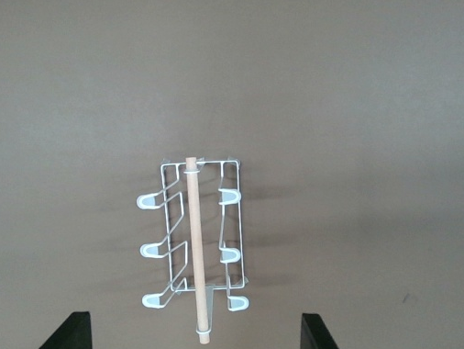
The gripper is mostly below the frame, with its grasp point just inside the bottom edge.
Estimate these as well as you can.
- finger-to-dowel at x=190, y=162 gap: 29.4 cm
